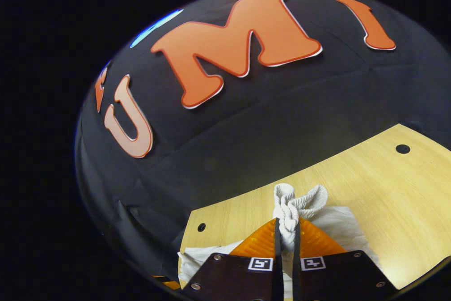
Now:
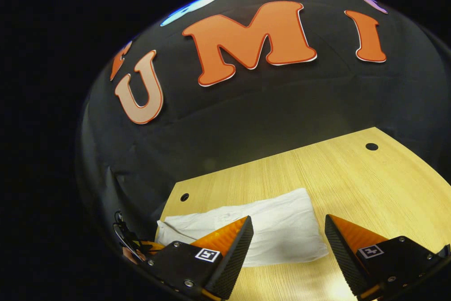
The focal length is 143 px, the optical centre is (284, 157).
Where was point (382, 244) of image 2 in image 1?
on the gripper
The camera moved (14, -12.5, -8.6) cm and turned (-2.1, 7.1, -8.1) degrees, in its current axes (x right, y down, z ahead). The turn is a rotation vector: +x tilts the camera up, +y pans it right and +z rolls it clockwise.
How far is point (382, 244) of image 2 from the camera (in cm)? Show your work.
Same point in image 1: it moves with the camera, so can't triangulate
Depth ≈ 6.4 cm
